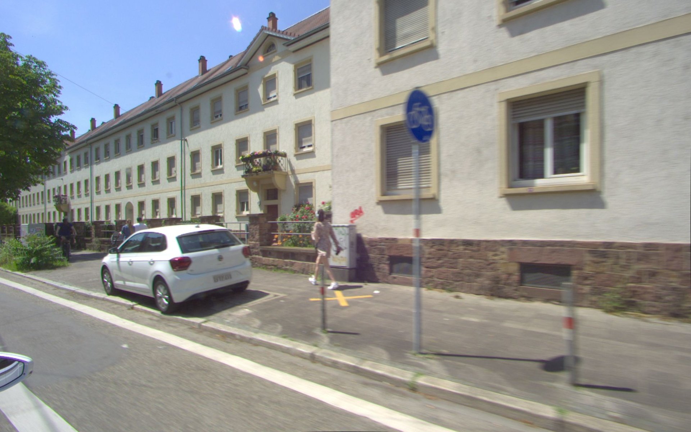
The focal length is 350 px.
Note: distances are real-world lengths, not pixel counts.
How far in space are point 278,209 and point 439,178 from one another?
13.6 meters

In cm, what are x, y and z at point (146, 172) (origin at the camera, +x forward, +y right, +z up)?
(2986, -1684, 403)

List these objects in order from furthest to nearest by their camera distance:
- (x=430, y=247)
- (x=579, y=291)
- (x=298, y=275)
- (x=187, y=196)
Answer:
(x=187, y=196), (x=298, y=275), (x=430, y=247), (x=579, y=291)

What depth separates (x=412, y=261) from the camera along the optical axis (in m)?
7.58

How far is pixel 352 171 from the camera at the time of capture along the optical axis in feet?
27.9

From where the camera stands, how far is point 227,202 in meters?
22.4

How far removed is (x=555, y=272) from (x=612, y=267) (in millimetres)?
784

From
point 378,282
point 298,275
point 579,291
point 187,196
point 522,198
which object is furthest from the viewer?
point 187,196

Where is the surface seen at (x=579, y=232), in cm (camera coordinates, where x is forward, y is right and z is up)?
(568, 376, -16)

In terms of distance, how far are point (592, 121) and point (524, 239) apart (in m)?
2.05

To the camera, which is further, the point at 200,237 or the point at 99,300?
the point at 99,300

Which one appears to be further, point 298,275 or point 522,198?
point 298,275

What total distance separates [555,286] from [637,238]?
132 centimetres

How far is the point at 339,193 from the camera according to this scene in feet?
28.8

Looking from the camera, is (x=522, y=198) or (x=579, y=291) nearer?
(x=579, y=291)

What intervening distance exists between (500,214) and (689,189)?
2488 millimetres

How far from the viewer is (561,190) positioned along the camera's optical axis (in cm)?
575

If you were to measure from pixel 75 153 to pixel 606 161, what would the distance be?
52401mm

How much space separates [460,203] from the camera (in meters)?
6.89

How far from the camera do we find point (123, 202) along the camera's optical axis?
3312cm

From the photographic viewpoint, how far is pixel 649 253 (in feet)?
16.7

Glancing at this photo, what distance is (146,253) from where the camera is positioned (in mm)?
6674

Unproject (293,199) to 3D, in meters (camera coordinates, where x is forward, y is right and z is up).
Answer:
(18.53, -2.74, 1.17)
